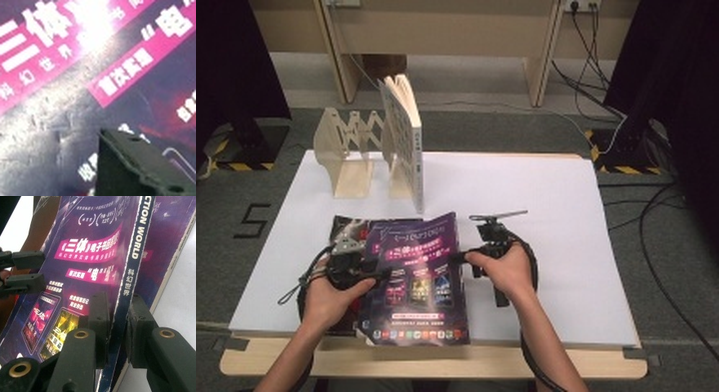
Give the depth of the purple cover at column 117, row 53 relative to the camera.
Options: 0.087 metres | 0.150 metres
0.150 metres
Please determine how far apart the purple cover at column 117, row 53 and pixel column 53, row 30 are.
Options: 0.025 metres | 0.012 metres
0.025 metres
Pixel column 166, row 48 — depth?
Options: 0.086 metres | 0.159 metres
0.159 metres
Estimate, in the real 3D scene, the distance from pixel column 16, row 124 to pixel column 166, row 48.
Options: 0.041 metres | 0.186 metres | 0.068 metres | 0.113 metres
0.068 metres
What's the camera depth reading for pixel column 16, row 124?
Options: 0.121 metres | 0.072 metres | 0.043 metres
0.121 metres
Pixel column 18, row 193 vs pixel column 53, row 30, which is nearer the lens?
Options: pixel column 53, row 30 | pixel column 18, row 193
pixel column 18, row 193
